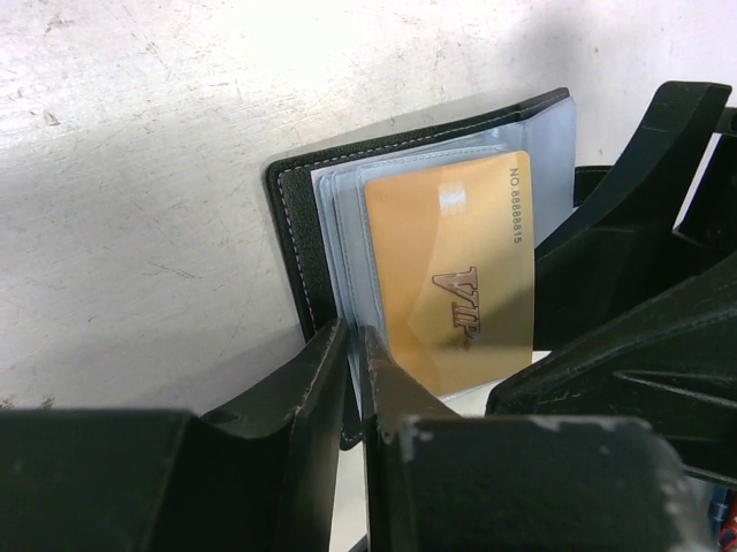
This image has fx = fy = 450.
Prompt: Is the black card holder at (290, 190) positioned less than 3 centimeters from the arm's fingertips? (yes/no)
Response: No

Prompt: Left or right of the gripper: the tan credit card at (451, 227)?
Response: right

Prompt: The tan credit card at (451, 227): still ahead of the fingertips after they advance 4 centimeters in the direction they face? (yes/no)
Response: No

